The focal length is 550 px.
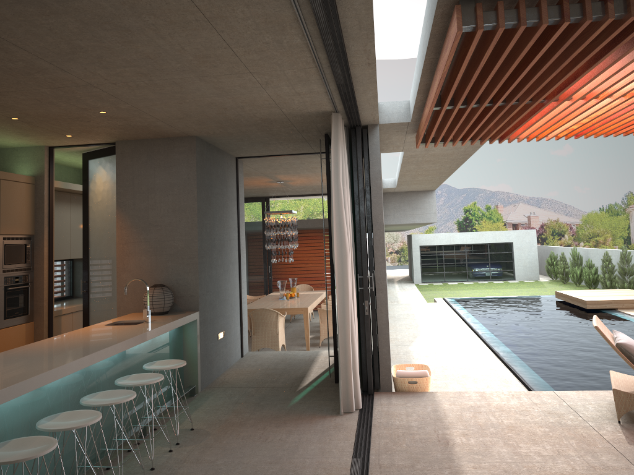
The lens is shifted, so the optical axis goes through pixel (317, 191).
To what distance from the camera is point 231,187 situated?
7.93 meters

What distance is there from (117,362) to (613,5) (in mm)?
4467

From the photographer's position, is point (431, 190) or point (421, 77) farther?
point (431, 190)

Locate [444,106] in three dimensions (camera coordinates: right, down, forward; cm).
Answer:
(109, -73, 469)

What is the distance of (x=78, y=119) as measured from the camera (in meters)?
5.44

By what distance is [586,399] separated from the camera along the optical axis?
17.8 ft

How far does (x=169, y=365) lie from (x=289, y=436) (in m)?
1.22

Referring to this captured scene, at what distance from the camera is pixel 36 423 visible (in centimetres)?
359

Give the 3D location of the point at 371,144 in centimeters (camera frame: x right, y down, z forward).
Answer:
(62, -54, 621)

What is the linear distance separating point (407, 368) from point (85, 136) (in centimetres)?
555

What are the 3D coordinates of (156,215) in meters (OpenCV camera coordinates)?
(-1.89, 0.28, 6.46)

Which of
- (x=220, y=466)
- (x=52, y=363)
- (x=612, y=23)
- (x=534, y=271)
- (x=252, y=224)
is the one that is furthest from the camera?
(x=534, y=271)

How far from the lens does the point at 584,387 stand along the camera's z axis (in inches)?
272

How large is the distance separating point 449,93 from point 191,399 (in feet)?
13.7

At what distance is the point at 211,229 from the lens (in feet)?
22.6

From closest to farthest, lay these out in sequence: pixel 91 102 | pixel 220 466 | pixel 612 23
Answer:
pixel 612 23
pixel 220 466
pixel 91 102

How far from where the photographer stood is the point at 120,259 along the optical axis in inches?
255

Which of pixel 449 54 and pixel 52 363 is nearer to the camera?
pixel 449 54

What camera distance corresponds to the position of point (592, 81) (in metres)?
4.29

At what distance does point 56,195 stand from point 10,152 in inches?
36.8

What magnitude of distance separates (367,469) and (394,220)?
11920mm

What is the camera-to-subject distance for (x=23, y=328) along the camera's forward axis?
20.8ft
